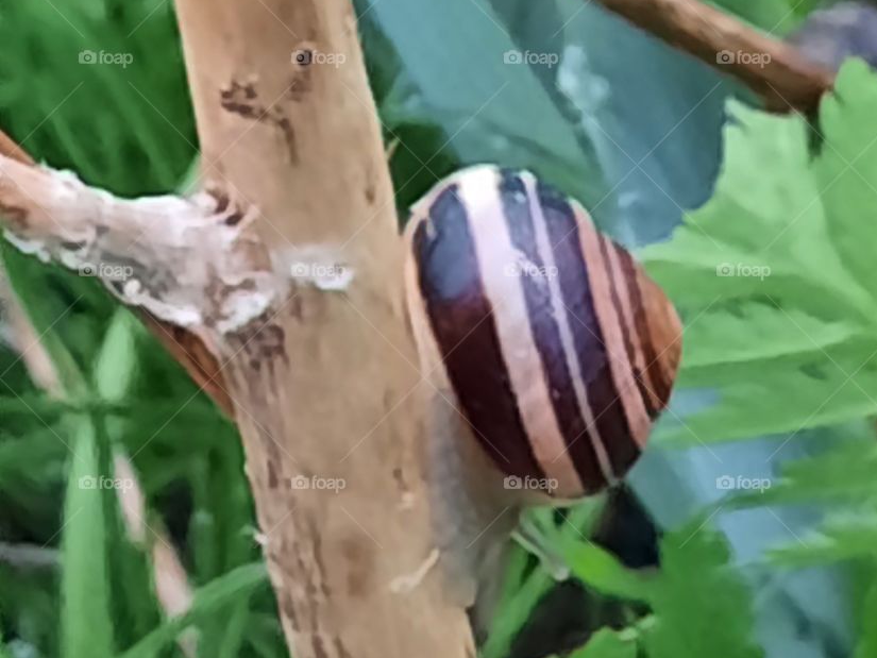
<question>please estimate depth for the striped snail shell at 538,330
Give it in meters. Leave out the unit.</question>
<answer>0.126</answer>
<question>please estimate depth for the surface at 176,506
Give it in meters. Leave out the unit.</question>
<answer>0.133</answer>
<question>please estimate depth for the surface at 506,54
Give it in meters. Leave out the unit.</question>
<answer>0.131</answer>
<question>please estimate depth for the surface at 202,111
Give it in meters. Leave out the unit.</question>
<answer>0.125</answer>
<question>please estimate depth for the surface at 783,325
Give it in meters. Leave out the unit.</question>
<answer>0.131</answer>
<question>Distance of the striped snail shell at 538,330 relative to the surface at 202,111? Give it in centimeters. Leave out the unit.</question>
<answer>2.6</answer>
